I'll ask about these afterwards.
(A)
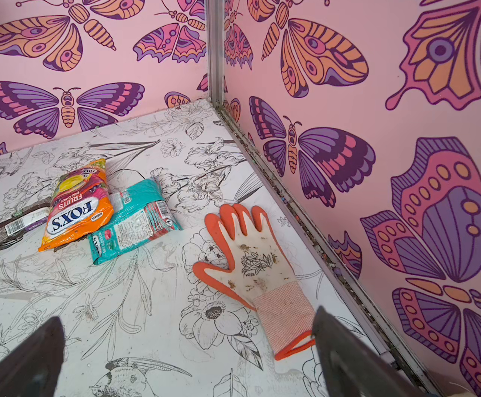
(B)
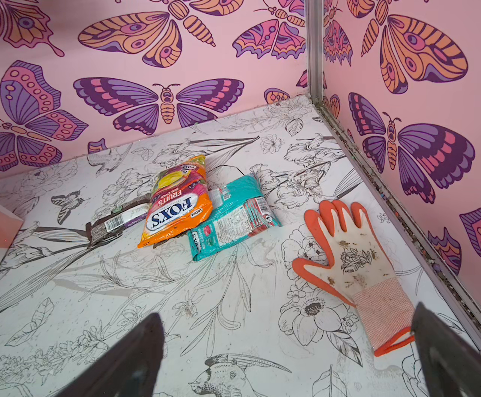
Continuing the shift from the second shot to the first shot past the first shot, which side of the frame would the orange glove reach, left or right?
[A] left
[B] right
[A]
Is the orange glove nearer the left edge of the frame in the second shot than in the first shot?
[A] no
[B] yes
[A]
